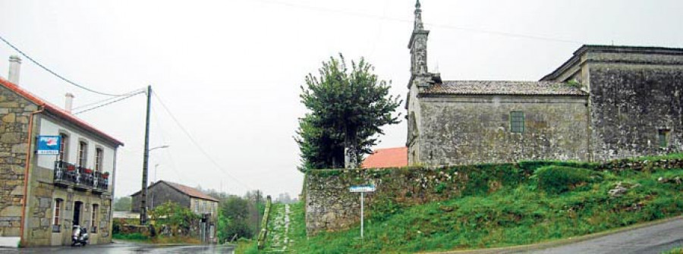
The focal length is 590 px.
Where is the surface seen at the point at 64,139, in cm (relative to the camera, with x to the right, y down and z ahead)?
(-1189, 52, 2514)

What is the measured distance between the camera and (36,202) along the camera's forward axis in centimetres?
2209

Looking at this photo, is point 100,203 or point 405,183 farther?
point 100,203

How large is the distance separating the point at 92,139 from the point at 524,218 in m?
21.1

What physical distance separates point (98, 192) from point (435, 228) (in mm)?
18952

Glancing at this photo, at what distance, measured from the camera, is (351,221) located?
760 inches

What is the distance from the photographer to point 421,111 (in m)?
25.8

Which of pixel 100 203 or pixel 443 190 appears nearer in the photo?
pixel 443 190

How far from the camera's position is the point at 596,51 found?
85.2 ft

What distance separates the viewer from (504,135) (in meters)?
25.6

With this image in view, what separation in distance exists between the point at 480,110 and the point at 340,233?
10003 millimetres

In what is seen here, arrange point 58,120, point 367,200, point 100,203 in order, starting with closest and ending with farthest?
point 367,200
point 58,120
point 100,203

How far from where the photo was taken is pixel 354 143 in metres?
27.7

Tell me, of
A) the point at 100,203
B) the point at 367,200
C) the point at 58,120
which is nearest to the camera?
the point at 367,200

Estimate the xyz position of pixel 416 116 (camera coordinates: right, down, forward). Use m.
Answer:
(3.43, -0.49, 26.94)

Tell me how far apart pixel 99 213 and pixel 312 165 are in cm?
1122

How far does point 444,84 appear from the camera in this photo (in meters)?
27.2

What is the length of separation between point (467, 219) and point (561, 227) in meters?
2.64

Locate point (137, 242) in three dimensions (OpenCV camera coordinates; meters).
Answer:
(-10.78, 6.10, 31.02)

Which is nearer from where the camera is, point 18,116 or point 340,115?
point 18,116

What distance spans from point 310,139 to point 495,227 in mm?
15034

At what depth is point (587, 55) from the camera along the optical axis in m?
26.0

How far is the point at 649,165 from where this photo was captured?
20.0 m
